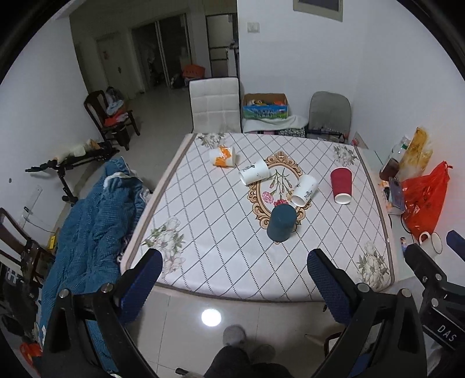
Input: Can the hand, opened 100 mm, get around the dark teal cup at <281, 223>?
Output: Yes.
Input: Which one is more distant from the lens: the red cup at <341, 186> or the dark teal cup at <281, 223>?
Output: The red cup.
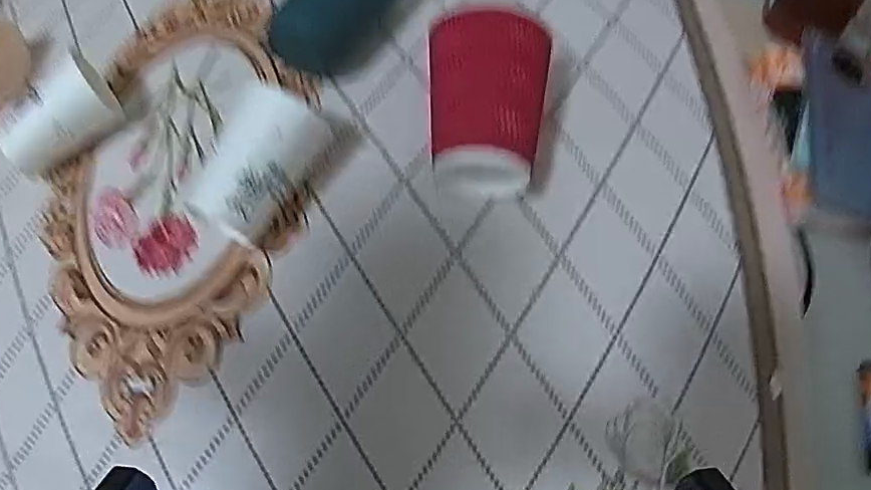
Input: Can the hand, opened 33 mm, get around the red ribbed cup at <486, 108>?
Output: No.
